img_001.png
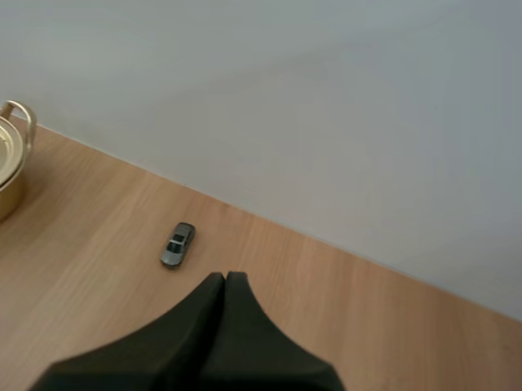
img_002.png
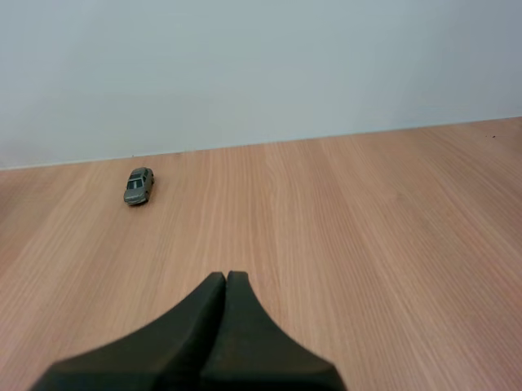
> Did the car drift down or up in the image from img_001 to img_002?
up
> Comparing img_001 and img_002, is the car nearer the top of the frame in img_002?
yes
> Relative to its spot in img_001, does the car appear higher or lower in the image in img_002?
higher
